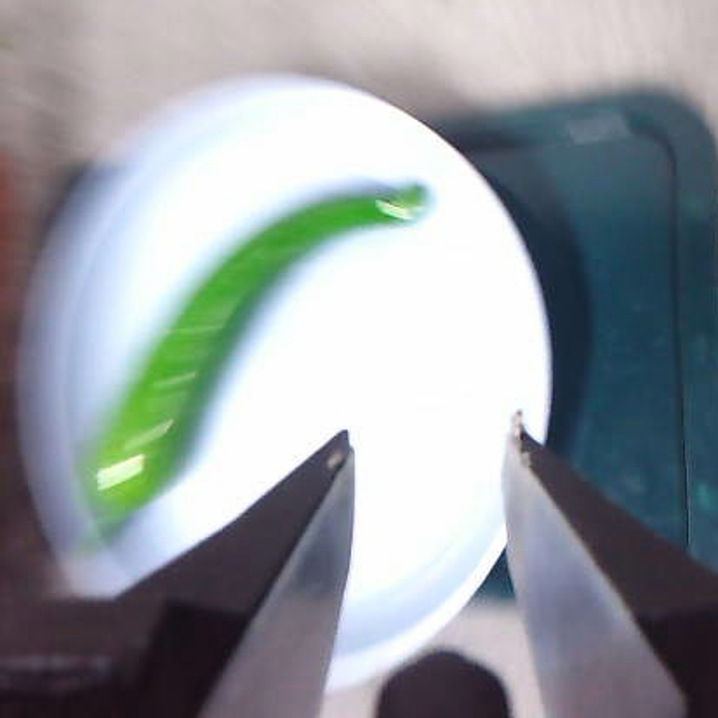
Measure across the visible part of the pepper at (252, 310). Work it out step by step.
True span ≈ 14.7 cm
Opposite edges: (87, 490), (360, 193)
Apparent span = √((360 − 87)² + (490 − 193)²) = 403 px
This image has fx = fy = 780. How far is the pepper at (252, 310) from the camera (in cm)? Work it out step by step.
Distance = focal length × true span ÷ apparent span = 780 × 14.7 ÷ 403 = 28.5 cm
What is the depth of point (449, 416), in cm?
25.9
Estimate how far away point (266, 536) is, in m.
0.092
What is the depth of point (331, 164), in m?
0.272
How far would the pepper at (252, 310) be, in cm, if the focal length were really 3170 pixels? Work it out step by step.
Distance = focal length × true span ÷ apparent span = 3170 × 14.7 ÷ 403 = 115.6 cm
